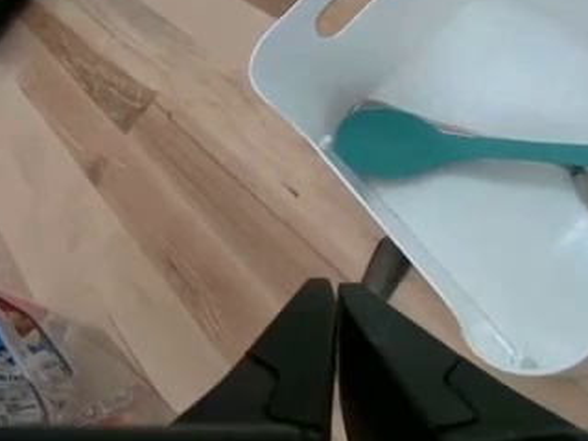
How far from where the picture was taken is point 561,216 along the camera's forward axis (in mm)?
264

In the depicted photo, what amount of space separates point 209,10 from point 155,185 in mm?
143

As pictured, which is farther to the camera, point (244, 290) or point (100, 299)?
point (100, 299)

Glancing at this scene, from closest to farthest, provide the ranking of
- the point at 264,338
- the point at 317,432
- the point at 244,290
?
the point at 317,432 < the point at 264,338 < the point at 244,290

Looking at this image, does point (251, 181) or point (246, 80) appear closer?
point (251, 181)

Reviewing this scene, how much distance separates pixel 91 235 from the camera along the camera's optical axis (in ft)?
1.391

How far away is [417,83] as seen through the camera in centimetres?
32.6

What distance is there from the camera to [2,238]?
1.568ft

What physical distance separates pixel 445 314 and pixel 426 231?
0.137 feet

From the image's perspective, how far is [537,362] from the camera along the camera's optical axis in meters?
0.251

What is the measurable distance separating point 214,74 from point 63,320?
0.199m

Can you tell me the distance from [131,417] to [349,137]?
0.663 ft

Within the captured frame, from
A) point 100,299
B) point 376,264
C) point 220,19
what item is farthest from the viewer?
point 220,19

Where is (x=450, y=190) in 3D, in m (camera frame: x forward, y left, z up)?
(0.295, -0.077, 0.015)

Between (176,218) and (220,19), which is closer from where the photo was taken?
(176,218)

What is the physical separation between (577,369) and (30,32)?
22.24 inches

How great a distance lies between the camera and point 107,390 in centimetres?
36.4

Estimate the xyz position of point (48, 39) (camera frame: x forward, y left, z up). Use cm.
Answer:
(55.4, 23.2, 17.1)

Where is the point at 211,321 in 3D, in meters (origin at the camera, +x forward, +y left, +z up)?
(0.343, 0.048, -0.058)

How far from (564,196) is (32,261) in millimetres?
369

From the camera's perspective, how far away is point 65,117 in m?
0.493

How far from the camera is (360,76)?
323 millimetres

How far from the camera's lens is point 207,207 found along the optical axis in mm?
376
